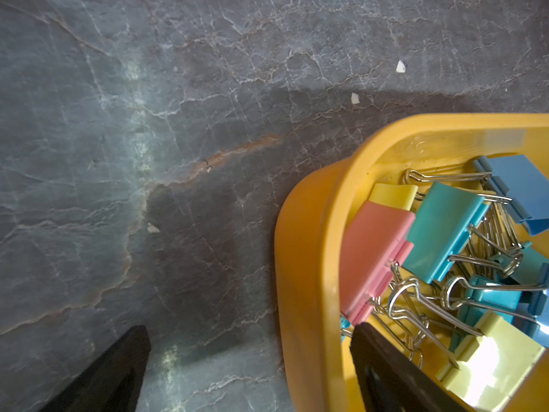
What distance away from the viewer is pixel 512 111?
23.3 centimetres

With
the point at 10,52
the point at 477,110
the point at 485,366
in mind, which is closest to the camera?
the point at 10,52

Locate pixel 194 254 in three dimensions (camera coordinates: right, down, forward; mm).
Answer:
(-43, 24, 119)

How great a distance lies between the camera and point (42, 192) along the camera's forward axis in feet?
0.300

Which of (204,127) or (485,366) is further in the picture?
(485,366)

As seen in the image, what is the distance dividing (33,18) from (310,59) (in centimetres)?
13.9

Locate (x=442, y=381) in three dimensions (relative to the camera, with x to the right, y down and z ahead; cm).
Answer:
(10.1, 10.1, 15.3)

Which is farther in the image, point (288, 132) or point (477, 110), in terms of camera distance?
point (477, 110)

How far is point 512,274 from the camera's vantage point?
18.5 cm

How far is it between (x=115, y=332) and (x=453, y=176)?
0.234 metres

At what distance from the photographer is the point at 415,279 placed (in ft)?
0.440

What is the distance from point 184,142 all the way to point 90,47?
0.057m

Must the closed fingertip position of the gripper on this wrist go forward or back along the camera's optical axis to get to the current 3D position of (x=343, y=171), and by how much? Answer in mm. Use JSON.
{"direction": "back", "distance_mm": 19}

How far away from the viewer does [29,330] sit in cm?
9.0

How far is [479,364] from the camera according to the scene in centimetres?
15.0

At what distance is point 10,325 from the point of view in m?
0.087

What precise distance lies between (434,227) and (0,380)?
0.730 feet

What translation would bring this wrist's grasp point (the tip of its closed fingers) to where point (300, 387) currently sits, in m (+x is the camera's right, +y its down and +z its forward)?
(0.021, 0.028, 0.013)

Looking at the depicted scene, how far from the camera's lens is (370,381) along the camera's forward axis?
0.087m

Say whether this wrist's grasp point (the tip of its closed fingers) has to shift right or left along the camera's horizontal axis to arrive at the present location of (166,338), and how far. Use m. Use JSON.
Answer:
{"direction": "left", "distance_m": 0.045}

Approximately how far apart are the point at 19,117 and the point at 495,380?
0.280 meters

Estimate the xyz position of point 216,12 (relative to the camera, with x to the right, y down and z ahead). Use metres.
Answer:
(-0.032, -0.098, 0.121)

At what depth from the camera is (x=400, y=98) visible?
0.177 metres

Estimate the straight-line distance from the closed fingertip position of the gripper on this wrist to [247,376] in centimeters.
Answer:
5.5

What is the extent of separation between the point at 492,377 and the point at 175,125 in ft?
0.741

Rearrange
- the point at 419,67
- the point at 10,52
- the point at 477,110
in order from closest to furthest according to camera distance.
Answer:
the point at 10,52 → the point at 419,67 → the point at 477,110

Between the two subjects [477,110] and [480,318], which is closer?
[480,318]
